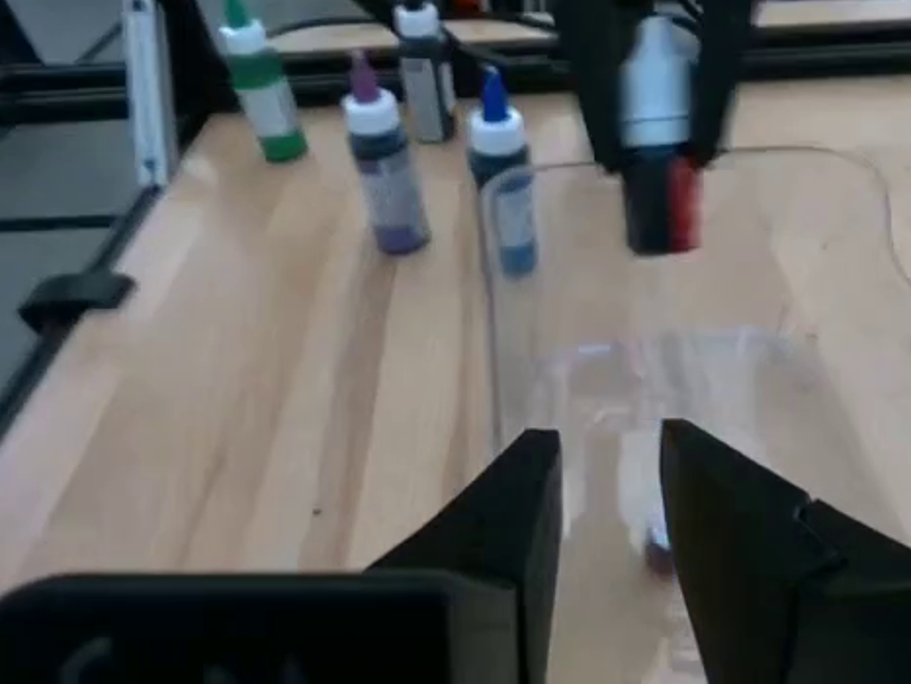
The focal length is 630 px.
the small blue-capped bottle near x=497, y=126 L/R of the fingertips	Left.
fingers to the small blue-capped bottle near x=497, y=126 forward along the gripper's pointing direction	9.6 in.
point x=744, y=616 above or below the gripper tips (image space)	Below.
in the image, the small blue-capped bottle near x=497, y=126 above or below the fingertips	Above.
